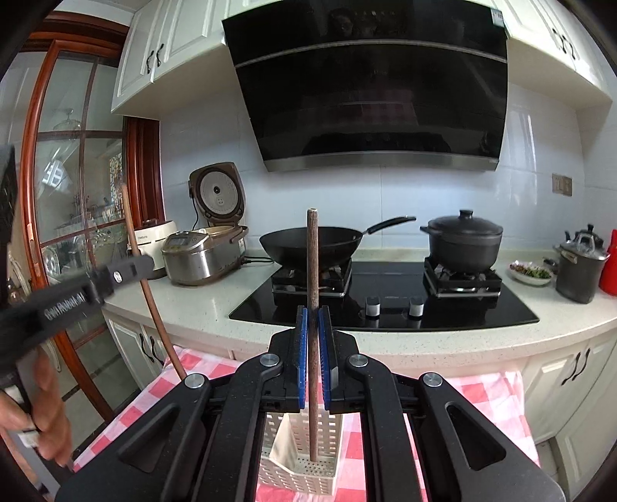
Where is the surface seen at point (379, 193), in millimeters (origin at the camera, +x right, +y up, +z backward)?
(273, 243, -889)

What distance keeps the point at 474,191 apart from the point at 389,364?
79.7cm

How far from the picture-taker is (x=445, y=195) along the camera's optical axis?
82.0 centimetres

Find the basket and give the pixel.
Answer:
(301, 463)

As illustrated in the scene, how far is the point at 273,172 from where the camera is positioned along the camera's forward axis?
0.971 meters

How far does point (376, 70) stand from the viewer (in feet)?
1.753

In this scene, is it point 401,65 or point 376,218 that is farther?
point 376,218

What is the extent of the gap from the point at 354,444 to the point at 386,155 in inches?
32.37

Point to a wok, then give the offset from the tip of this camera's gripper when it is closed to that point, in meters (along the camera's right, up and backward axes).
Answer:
(293, 250), offset (-0.044, 0.051, -0.481)

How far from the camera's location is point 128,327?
0.681 m

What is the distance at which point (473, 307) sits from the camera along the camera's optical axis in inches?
19.37

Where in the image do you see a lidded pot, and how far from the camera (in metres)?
(463, 239), 0.506 metres

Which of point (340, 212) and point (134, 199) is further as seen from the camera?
point (134, 199)

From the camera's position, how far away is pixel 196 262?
74.8 centimetres

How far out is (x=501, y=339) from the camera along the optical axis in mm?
358

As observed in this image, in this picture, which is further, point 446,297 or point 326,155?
point 326,155

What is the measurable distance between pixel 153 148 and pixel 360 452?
155.4 cm

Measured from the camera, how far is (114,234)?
1121mm

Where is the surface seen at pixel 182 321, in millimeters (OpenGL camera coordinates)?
(-337, -176, -552)

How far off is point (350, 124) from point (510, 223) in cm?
80.4
